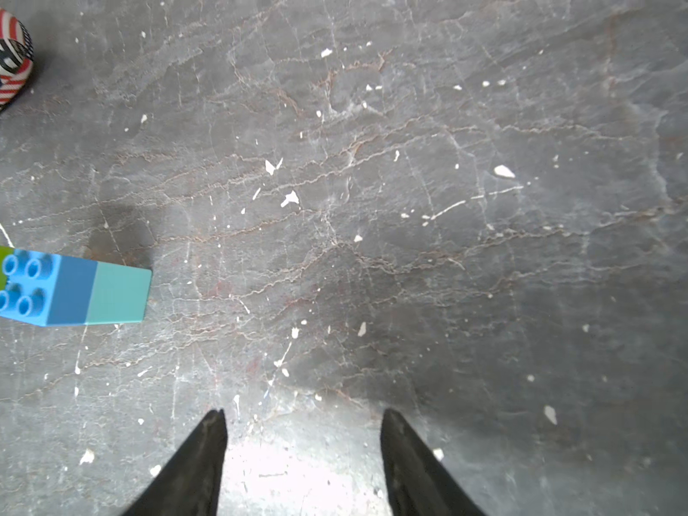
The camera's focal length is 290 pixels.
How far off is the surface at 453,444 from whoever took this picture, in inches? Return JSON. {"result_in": 5}
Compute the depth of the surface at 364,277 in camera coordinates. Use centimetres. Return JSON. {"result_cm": 16}
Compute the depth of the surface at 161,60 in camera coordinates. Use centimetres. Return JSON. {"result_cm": 20}
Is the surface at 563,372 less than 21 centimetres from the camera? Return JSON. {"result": true}
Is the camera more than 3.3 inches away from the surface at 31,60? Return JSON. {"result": true}
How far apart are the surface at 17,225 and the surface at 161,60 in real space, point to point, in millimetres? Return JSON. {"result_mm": 166}
